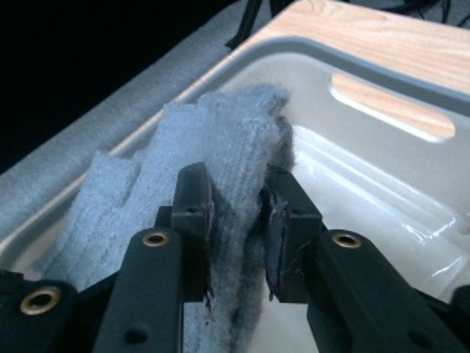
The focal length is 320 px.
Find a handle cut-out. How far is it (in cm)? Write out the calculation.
Position in the image: (394, 108)
Edge pixels: (332, 87), (454, 134)
Size in pixels = sqrt((454 - 332)**2 + (134 - 87)**2) = 131 px
Physical size ~ 8.0 cm
Distance from the camera = focal length * physical size / size in pixels = 320 * 8.0 / 131 = 19.5 cm
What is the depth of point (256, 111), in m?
0.121
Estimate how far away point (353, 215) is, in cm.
23.2
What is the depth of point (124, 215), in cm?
14.6
